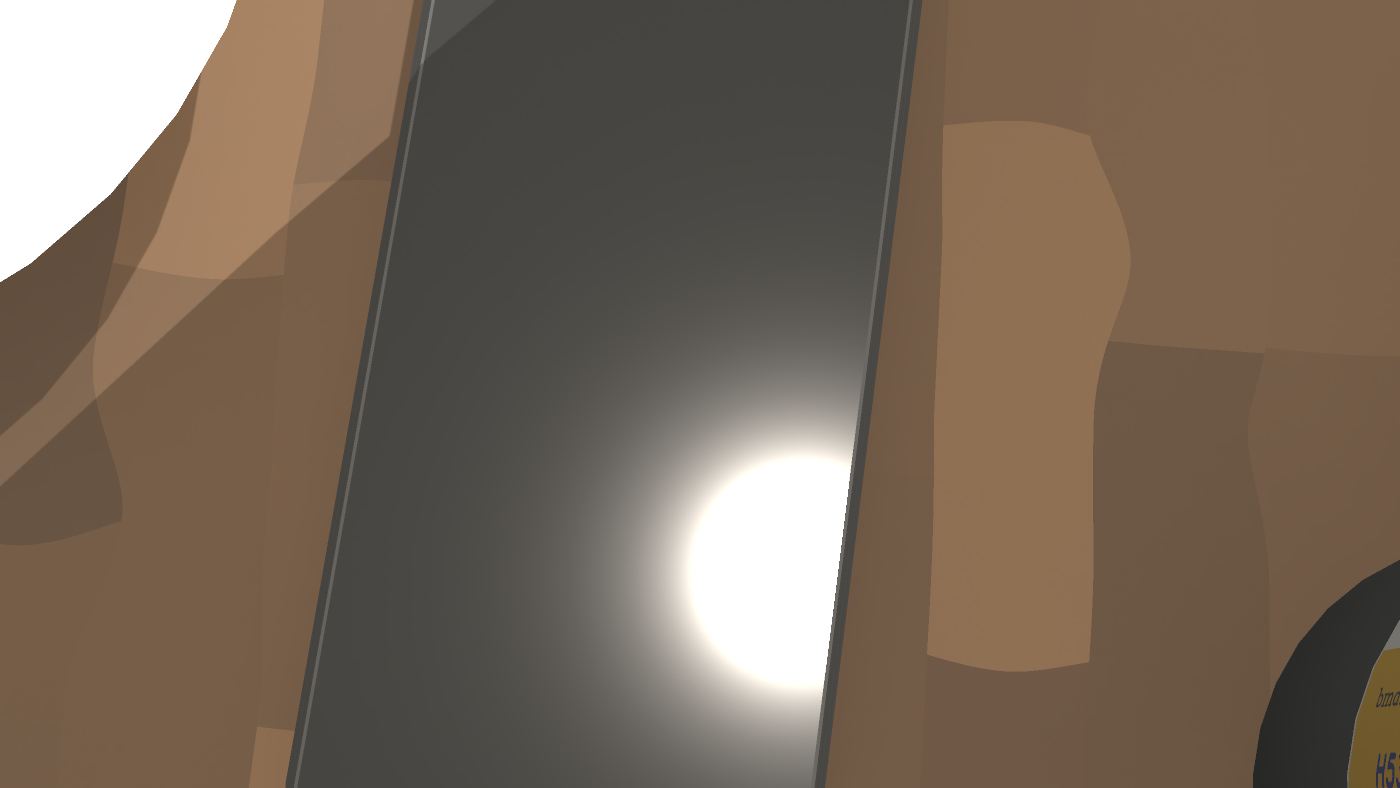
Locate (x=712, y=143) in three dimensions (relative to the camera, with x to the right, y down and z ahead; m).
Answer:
(0.002, -0.036, 0.281)

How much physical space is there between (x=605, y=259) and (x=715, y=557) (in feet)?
0.148

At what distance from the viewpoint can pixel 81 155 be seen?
0.267 meters

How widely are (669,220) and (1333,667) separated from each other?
0.355 feet

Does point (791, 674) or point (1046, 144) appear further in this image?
point (1046, 144)

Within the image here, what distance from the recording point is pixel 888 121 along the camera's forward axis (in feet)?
0.925

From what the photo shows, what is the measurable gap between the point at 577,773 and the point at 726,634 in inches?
1.08

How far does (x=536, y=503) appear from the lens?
27.1 centimetres

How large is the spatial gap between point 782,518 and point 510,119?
0.228 feet

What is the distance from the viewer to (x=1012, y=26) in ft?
0.963

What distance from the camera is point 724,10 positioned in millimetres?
285

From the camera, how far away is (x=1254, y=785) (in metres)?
0.272

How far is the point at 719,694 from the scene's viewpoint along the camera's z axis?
26.6 centimetres

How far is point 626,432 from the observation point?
0.896 feet

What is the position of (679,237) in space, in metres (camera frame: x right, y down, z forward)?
(-0.003, -0.022, 0.278)

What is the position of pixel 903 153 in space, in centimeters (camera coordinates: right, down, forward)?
(2.9, -3.5, 28.3)

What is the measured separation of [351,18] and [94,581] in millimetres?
91

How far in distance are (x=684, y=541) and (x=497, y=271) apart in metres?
0.047

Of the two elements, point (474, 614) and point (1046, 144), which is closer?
point (474, 614)

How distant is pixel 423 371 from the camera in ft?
0.901
